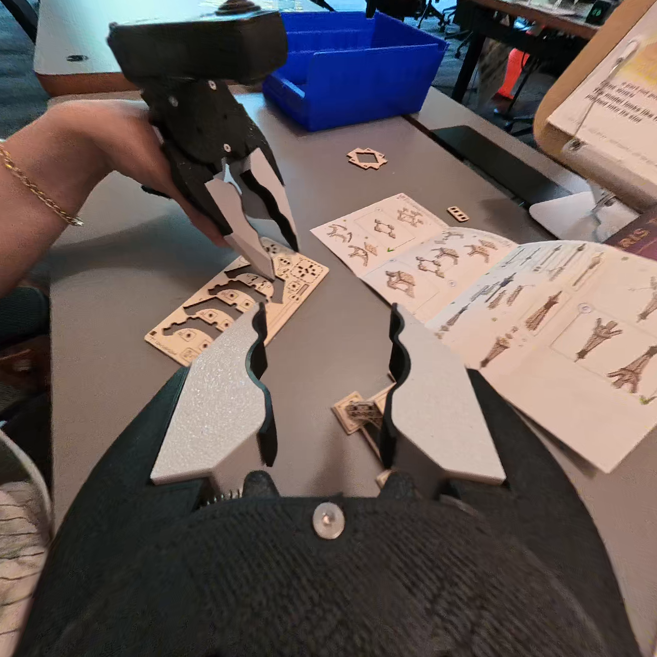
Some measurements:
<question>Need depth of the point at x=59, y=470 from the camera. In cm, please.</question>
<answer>I'd say 18.2 centimeters.</answer>
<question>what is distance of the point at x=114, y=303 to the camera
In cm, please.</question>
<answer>Around 25.5 centimeters.</answer>
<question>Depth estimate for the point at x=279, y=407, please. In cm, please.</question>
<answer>I'd estimate 21.8 centimeters.</answer>
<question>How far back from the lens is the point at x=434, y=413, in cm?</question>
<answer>Roughly 7.4 centimeters from the viewpoint.</answer>
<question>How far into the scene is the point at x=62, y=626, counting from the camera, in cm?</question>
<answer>Approximately 4.1 centimeters.</answer>
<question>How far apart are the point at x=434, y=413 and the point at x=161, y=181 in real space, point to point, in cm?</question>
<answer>They're about 26.6 centimeters apart.</answer>
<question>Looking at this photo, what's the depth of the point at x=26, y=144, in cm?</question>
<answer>Somewhere near 19.6 centimeters.</answer>
